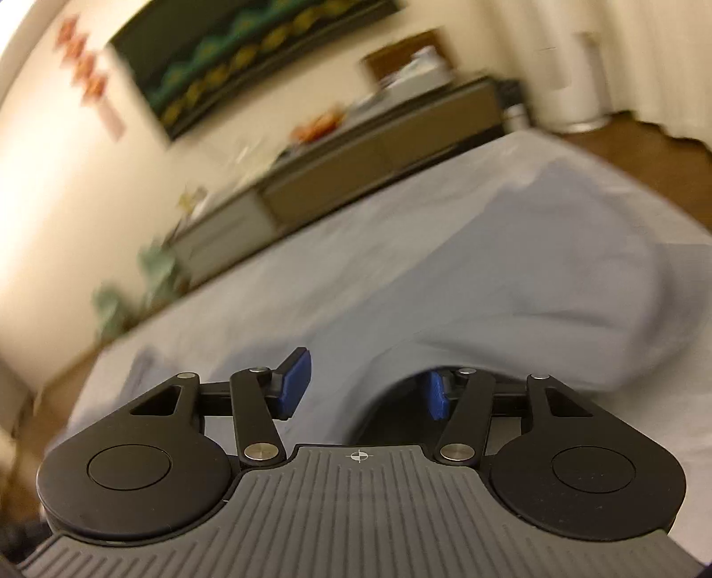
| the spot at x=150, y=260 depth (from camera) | 1794 mm |
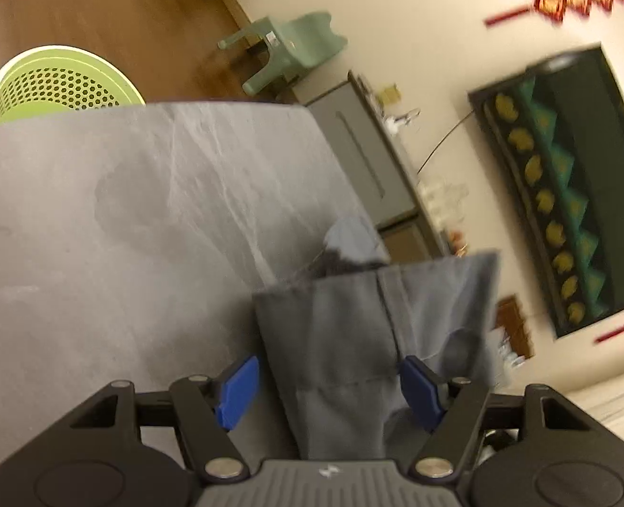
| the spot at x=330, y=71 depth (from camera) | 1626 mm |
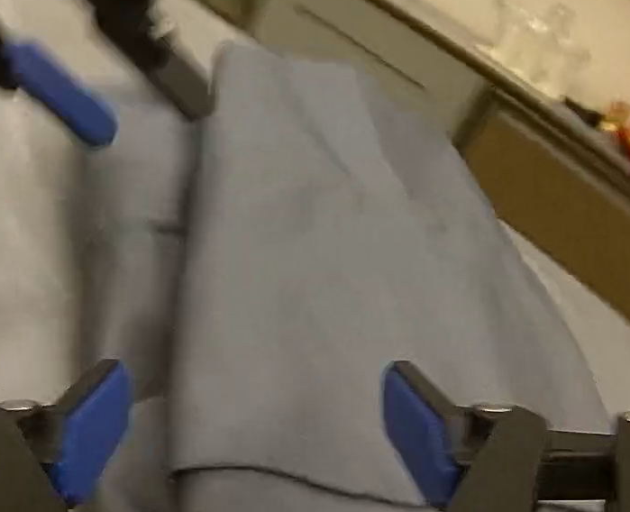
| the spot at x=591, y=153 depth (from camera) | 1284 mm |
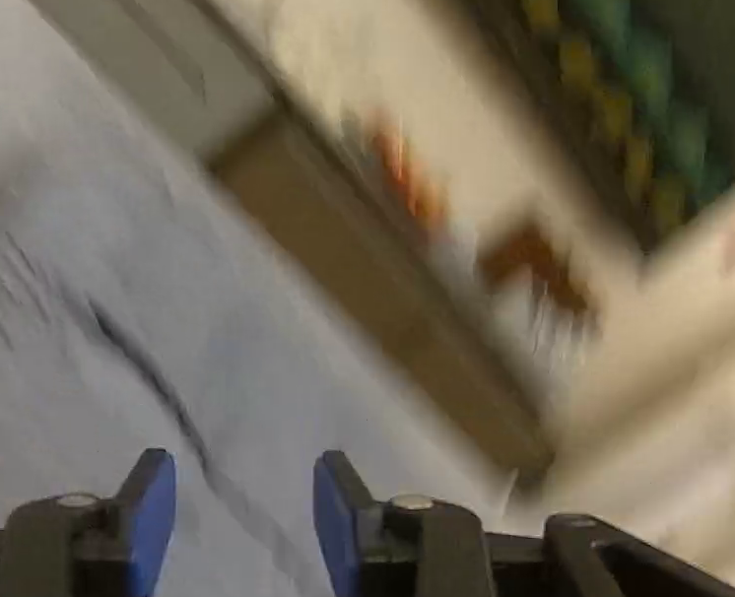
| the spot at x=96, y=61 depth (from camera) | 1313 mm |
